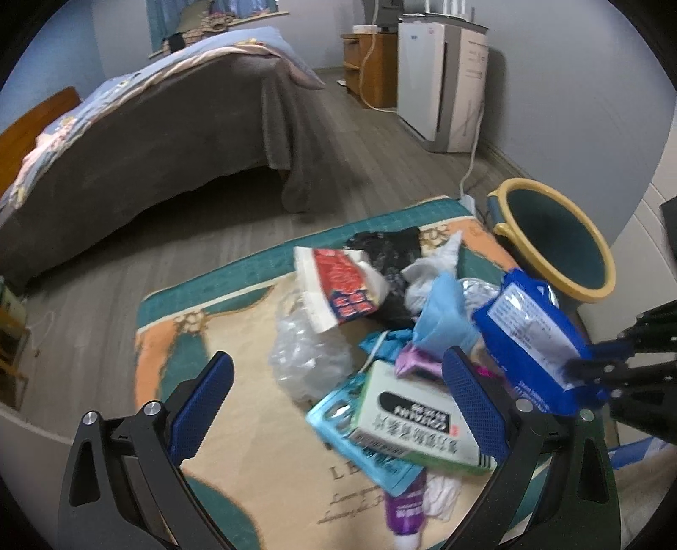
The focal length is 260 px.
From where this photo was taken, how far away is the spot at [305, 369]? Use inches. The depth is 7.5 in.
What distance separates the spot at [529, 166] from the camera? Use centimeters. I'd say 70.1 cm.
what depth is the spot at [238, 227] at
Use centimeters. Roughly 72.1 cm.
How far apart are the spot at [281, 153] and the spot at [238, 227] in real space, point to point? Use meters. I'd say 0.258 m.
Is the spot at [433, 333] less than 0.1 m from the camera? no
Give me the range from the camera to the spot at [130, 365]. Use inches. 18.7 in or so.
